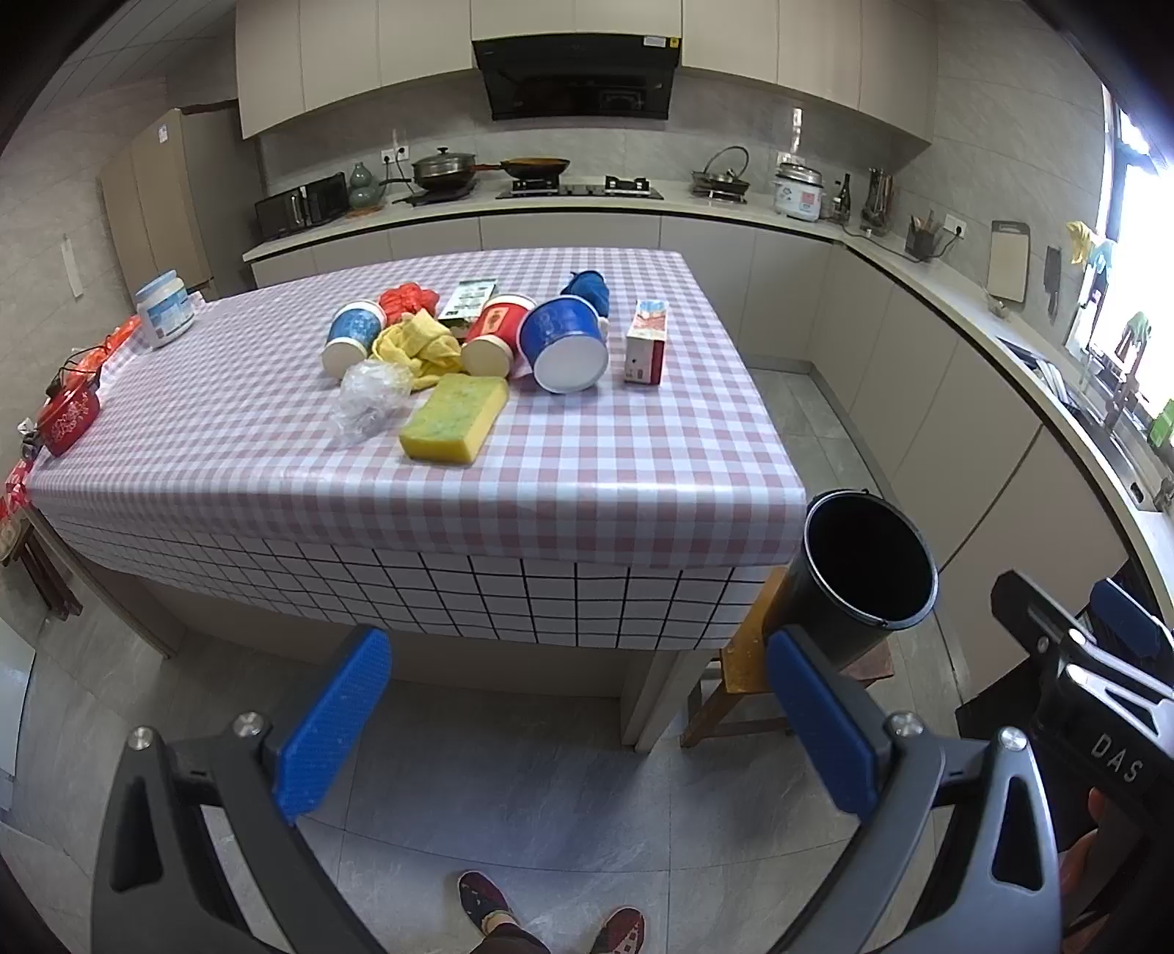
Prompt: Depth estimate for the black bin, please.
[a] 112.1 centimeters
[b] 22.3 centimeters
[c] 65.4 centimeters
[d] 38.2 centimeters
Response: c

Prompt: If you stretched a string from the blue paper cup at (560, 339) straight to the black bin at (862, 577), how long would it be?
[a] 65.1 centimeters
[b] 35.4 centimeters
Response: a

Prompt: i wonder if the blue paper cup at (560, 339) is wider than 3 centimeters
[a] No
[b] Yes
Response: b

Prompt: From the camera, how far is the blue paper cup at (560, 339)?
[a] 71.9 centimeters
[b] 18.5 centimeters
[c] 36.5 centimeters
[d] 141.9 centimeters
Response: c

